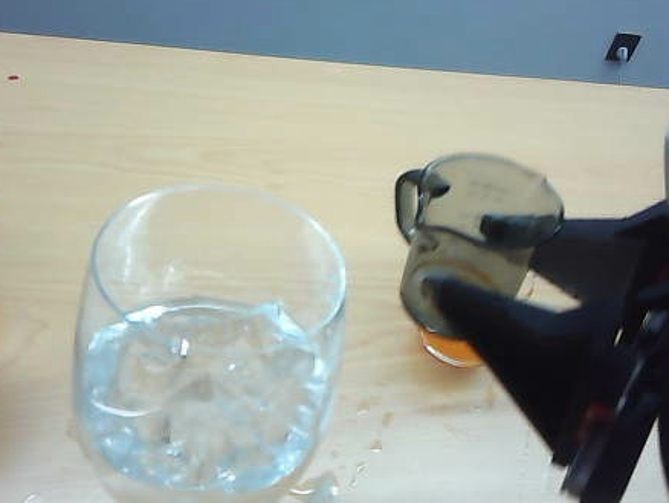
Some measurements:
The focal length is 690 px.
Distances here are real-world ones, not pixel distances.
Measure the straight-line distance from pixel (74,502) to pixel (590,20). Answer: about 2088 mm
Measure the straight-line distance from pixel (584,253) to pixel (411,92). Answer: about 469 mm
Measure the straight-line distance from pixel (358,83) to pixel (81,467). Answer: about 501 mm
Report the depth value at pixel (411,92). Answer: about 736 mm
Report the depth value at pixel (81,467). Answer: about 340 mm
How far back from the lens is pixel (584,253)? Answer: about 298 mm
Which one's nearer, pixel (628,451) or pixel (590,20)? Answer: pixel (628,451)
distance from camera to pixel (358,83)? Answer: about 727 mm
